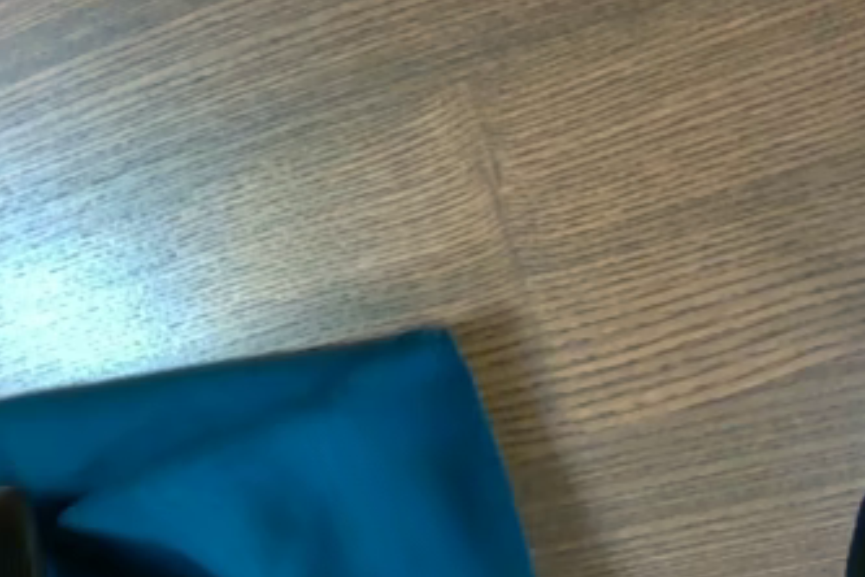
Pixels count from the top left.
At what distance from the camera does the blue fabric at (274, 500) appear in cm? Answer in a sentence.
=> The distance between the lens and the blue fabric is 23.6 cm.
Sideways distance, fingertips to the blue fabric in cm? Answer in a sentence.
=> The left/right displacement of the blue fabric relative to the tool tip is 5.4 cm to the left.
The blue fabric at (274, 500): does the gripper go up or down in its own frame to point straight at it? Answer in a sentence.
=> For pointing at the blue fabric at (274, 500), the required vertical shift in the end effector's frame is down.
